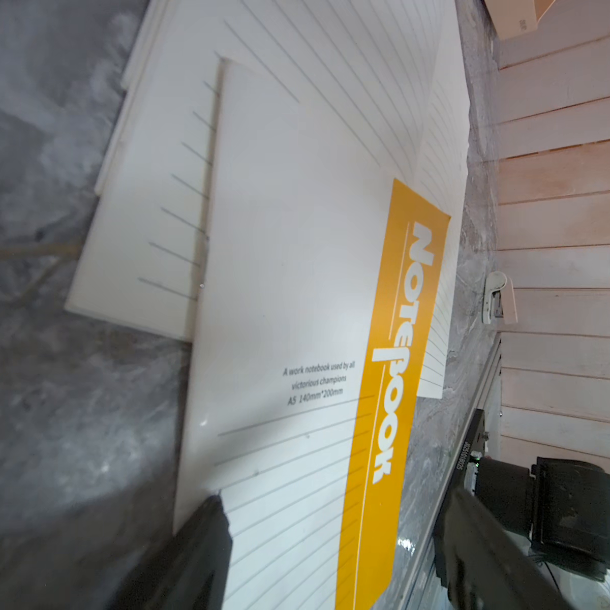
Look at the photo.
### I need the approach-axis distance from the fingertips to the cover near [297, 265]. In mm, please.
46 mm.

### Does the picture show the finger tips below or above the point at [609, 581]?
Above.

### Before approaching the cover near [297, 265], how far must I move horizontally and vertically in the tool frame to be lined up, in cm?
Left by 1.3 cm; up by 5.0 cm.

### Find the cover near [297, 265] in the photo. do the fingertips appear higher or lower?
Lower.

